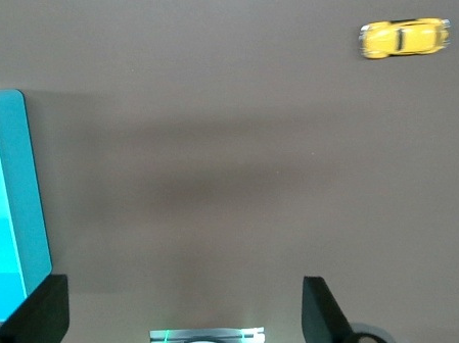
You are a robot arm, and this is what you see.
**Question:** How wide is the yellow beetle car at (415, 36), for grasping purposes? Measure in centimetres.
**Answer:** Approx. 4.5 centimetres.

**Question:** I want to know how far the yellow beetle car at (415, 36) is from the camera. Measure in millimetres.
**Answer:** Approx. 518 millimetres.

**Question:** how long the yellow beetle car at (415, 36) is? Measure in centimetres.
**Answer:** Approx. 12.0 centimetres.

